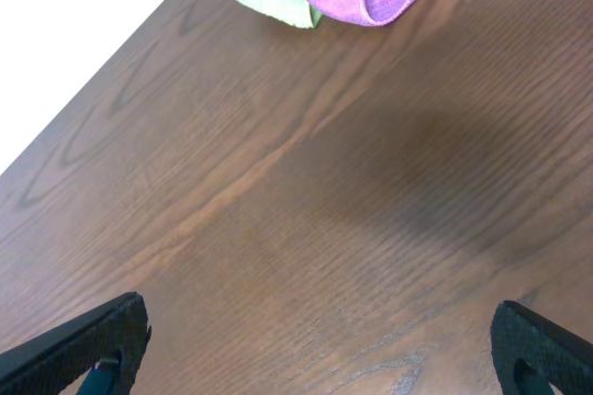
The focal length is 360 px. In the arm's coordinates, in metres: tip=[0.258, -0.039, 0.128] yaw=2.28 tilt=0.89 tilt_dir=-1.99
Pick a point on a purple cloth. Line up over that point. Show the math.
Purple cloth: pixel (368, 17)
Spot straight below the gripper: (429, 326)
Offset right in the image: about -0.019 m
Offset up in the image: about 0.230 m
Image right, in the arm's axes = (cos(yaw), sin(yaw)) = (cos(2.28), sin(2.28)) = (-0.651, 0.759)
Image up, in the arm's axes = (-sin(yaw), cos(yaw)) = (-0.759, -0.651)
Move = offset right * image right + offset up * image up = -0.019 * (-0.651, 0.759) + 0.230 * (-0.759, -0.651) = (-0.162, -0.164) m
Target = tip + move = (0.258, -0.039) + (-0.162, -0.164) = (0.096, -0.203) m
Distance to move = sqrt((-0.162)^2 + (-0.164)^2) = 0.231 m
Lined up already (within 0.02 m)? 0.231 >= 0.02, so no
